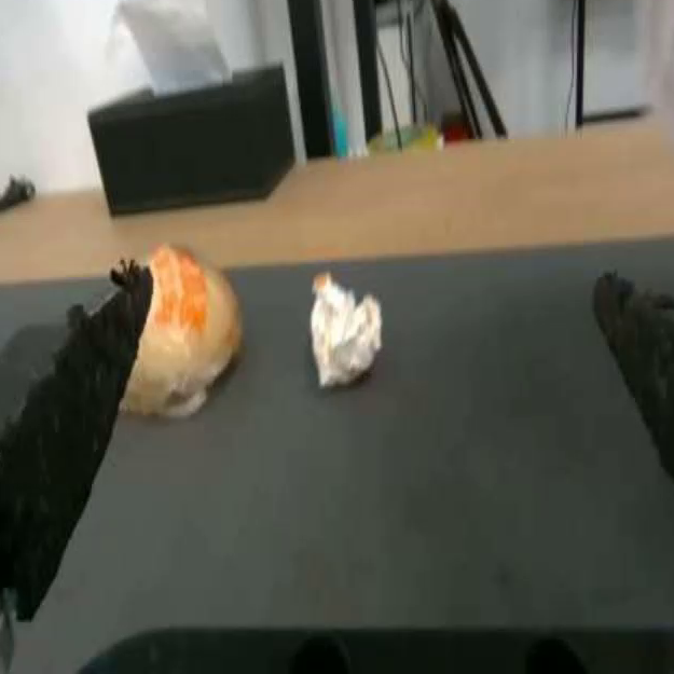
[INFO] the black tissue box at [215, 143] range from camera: 56.3 cm
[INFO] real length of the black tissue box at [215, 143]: 22.3 cm
